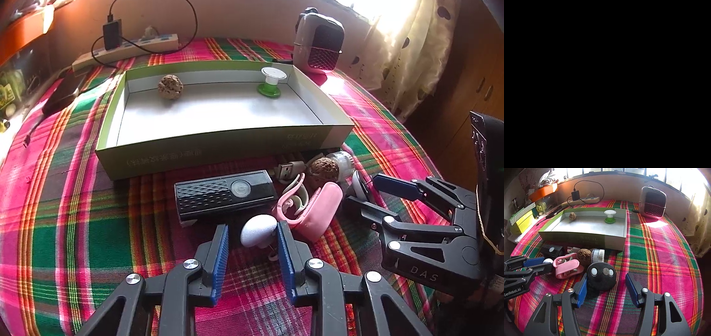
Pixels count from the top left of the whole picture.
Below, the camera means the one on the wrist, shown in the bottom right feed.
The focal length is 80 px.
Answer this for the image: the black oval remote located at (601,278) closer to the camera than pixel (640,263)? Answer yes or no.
Yes.
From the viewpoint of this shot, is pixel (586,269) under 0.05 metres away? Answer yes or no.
No.
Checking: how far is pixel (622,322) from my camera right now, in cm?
The depth is 8.1 centimetres.
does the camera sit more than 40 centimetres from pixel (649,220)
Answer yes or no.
No.
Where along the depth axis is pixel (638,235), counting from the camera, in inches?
That's 7.7 inches.
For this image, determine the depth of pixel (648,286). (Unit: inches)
The depth is 4.4 inches.
